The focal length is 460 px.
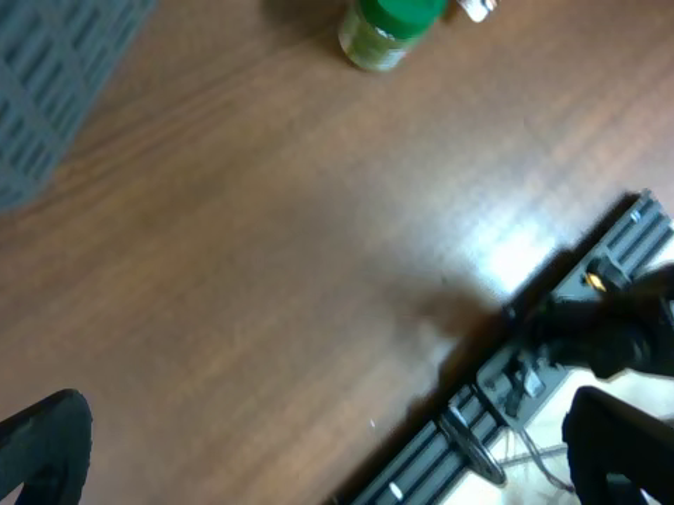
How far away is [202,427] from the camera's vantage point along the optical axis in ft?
1.169

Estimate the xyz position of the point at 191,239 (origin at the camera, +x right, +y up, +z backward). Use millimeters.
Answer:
(-116, 11, -367)

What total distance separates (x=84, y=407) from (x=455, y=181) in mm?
398

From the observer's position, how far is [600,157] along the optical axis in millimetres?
496

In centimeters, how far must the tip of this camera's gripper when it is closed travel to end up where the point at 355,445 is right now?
32.2

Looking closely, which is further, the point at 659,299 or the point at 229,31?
the point at 229,31

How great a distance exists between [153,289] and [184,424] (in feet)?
0.351

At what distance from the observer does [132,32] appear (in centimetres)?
33.5

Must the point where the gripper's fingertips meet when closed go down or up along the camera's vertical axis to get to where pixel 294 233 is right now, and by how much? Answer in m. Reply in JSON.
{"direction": "up", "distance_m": 0.050}

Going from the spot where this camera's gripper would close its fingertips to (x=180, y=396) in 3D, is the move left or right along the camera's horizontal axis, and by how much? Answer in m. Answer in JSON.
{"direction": "left", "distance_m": 0.122}

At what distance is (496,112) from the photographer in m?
0.463

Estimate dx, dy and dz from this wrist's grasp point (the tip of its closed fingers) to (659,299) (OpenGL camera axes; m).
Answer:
(0.209, 0.003, -0.196)

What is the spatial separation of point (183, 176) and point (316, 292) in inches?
5.72

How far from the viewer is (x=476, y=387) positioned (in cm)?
39.7

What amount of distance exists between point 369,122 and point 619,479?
0.378m

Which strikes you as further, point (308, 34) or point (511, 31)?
point (511, 31)

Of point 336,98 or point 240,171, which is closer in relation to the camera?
point 240,171

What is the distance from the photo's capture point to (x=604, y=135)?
50.1 cm

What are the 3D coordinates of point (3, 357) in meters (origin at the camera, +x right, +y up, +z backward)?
(-0.236, -0.074, -0.324)

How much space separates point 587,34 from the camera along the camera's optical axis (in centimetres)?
50.9

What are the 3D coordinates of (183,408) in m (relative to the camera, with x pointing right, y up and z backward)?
(-0.119, -0.121, -0.354)

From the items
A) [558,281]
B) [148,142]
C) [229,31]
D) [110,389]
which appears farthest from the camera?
[558,281]

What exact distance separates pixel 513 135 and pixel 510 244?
0.375ft

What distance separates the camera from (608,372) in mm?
334

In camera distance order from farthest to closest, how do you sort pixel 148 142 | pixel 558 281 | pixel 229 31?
pixel 558 281 → pixel 229 31 → pixel 148 142

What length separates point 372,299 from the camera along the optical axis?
1.331 feet

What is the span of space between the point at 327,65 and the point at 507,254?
0.250m
